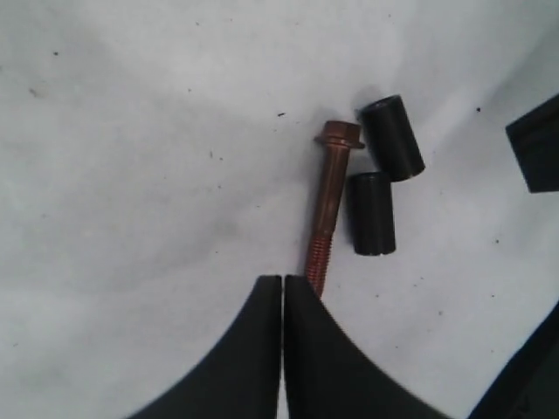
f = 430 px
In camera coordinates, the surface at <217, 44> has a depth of 15.9 cm.
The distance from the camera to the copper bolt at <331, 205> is 17.4 cm.
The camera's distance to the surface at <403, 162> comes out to 17.9 cm.
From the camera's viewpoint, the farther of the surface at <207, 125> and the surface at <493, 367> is the surface at <493, 367>.
